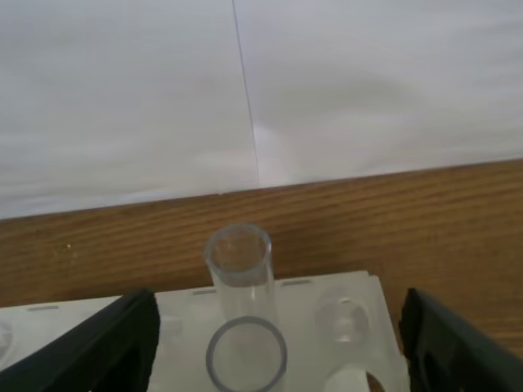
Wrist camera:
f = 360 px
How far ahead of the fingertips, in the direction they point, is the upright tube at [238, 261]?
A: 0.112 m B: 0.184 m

A

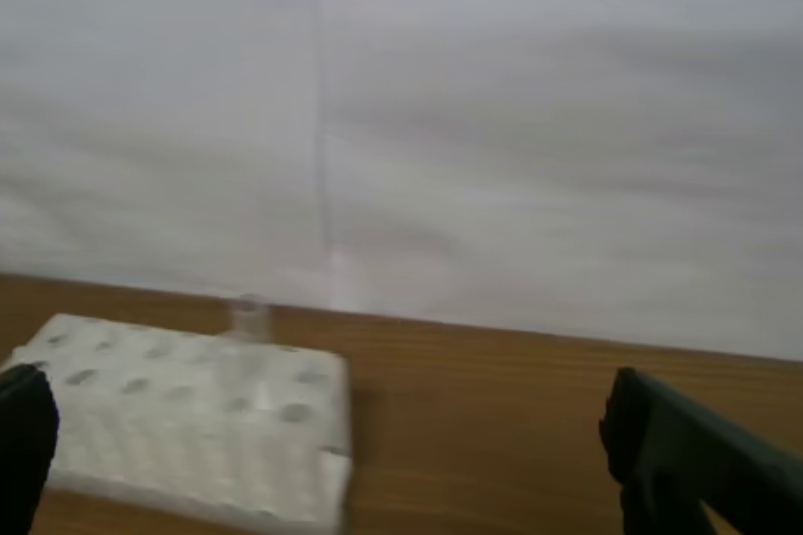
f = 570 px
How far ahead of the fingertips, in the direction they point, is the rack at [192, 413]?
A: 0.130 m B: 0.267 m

A

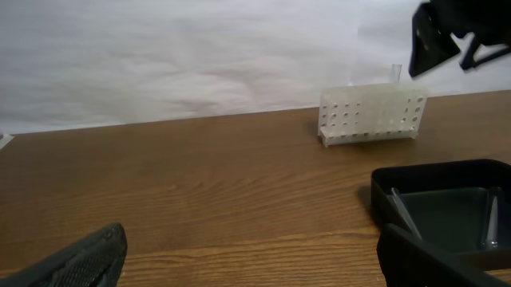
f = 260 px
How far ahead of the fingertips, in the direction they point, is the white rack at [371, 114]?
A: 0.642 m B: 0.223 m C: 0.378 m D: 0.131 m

C

